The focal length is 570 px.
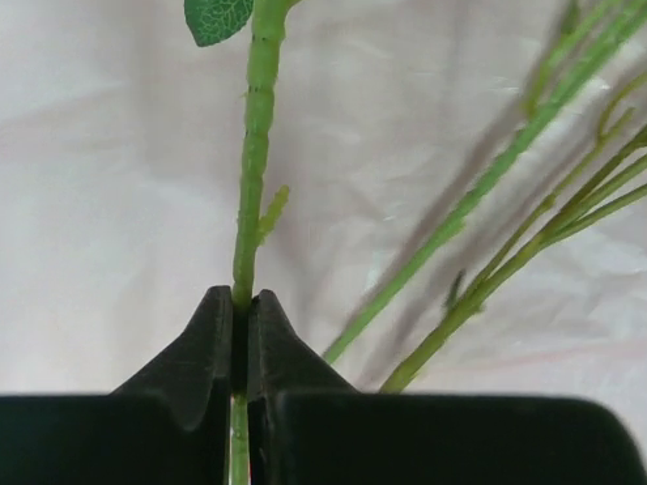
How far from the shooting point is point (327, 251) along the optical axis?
22.5 centimetres

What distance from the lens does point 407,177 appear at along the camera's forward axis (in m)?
0.220

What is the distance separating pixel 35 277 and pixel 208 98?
0.104m

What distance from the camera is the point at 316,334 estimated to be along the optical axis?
0.764 ft

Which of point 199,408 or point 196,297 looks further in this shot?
point 196,297

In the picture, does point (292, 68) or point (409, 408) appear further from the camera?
point (292, 68)

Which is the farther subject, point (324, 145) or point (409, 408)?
point (324, 145)

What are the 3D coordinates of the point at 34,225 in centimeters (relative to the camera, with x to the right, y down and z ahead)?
(-11.6, -0.7, 21.5)

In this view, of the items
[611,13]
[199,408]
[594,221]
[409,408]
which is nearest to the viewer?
[409,408]

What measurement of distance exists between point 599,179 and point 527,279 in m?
0.043

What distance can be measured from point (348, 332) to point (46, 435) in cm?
20.2

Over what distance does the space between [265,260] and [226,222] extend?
22 mm

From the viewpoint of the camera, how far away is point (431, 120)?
8.50 inches

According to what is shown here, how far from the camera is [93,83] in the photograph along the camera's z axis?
0.659 feet

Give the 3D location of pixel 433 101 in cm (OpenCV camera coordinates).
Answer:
(4.0, -5.2, 21.5)

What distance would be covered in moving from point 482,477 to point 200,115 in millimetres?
196

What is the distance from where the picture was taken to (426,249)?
0.220 metres

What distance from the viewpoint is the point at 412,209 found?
0.222 meters

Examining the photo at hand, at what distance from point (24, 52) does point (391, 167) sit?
0.144 m

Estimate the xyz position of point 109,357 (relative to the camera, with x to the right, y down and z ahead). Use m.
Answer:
(-0.094, 0.051, 0.240)

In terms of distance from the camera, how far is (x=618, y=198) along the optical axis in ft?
0.701

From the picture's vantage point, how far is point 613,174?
8.35 inches

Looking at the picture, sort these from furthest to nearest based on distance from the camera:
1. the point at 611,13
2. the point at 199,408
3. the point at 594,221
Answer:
the point at 594,221 > the point at 611,13 > the point at 199,408
